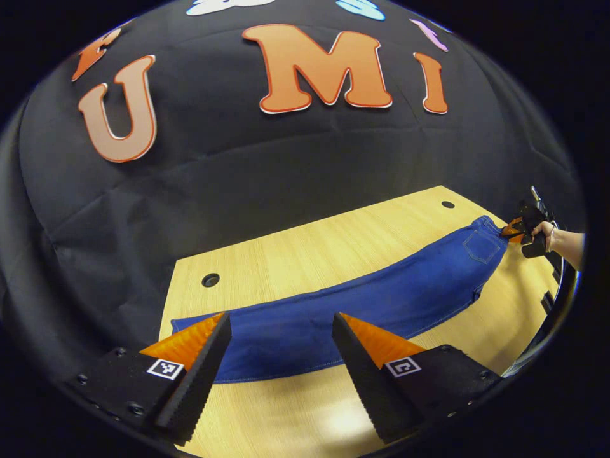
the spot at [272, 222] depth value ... 23.7 inches
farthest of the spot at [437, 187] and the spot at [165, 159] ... the spot at [437, 187]
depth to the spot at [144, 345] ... 17.3 inches
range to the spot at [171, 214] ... 18.3 inches
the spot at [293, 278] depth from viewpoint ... 18.9 inches
